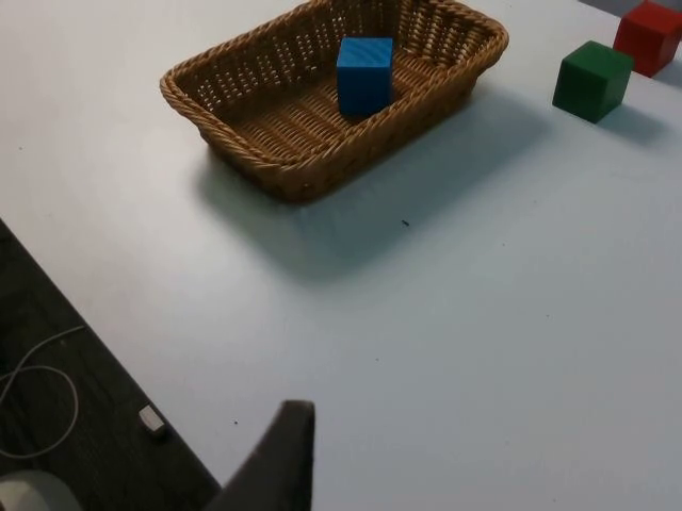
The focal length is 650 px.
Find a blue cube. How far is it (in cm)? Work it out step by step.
Location: (364, 75)
Endpoints: (337, 77), (391, 77)
Size in the image = 391 - 337 = 54 px
True size ≈ 5.0 cm
Distance = focal length · true size / size in the image = 650 · 5.0 / 54 = 60.2 cm
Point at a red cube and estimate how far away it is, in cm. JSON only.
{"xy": [650, 35], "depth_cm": 65.3}
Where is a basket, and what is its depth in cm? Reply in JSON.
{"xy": [256, 154], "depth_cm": 51.4}
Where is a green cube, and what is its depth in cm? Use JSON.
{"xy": [594, 80], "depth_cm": 60.2}
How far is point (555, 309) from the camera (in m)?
0.48
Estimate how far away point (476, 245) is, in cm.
52.7
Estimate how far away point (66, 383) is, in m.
1.36
